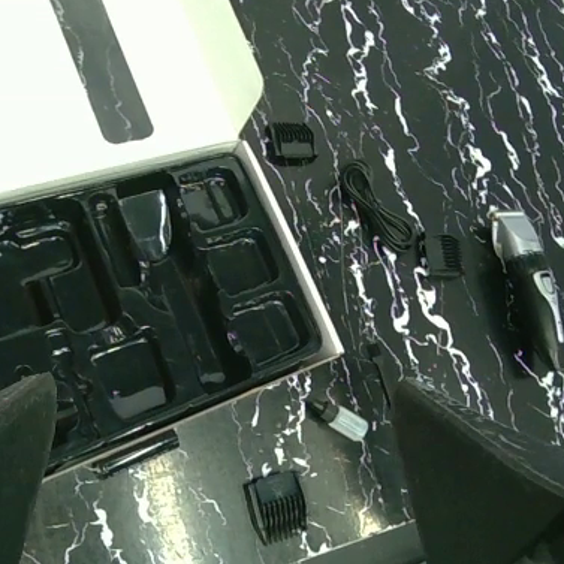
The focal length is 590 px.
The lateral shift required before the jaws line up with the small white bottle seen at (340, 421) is 9.9 centimeters to the right.
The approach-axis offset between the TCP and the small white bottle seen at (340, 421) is 17.8 centimeters.
